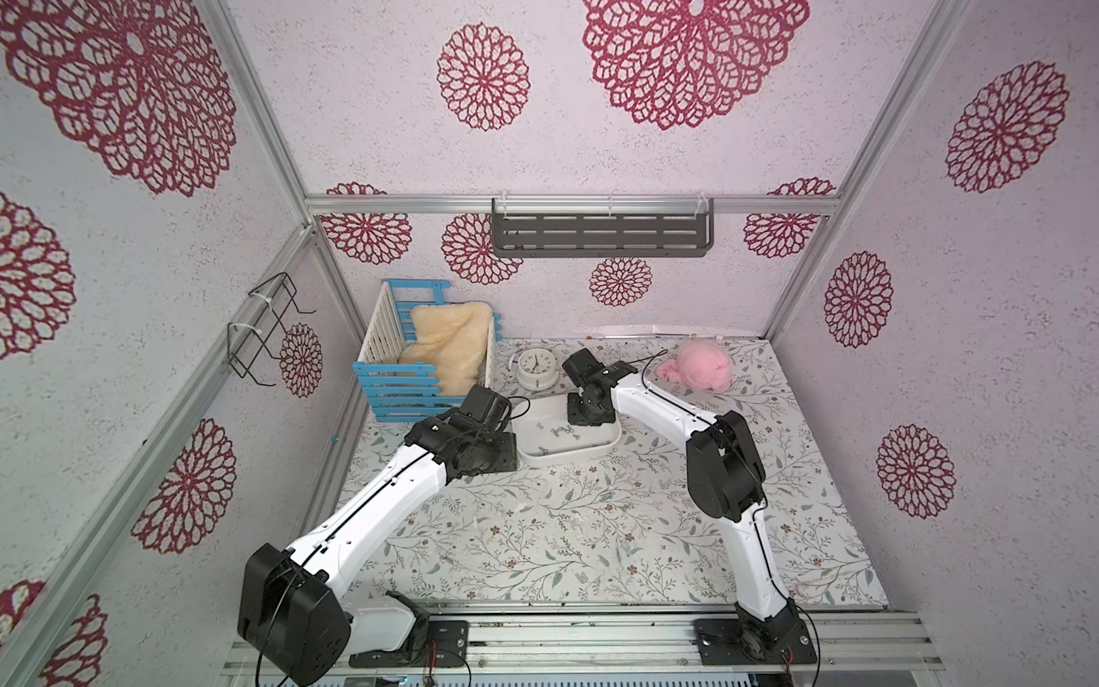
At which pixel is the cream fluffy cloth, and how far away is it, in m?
(453, 338), 1.111 m
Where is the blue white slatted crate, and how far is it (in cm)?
(399, 393), 112.2 cm
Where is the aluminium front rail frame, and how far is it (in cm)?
(611, 643), 76.7 cm
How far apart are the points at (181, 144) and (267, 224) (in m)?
0.213
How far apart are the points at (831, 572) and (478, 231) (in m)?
1.051
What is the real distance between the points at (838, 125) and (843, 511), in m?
0.791
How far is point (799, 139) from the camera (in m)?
0.868
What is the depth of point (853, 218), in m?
0.945
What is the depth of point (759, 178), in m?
0.930
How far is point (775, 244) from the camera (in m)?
1.060
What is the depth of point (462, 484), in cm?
95.5
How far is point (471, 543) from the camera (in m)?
0.870
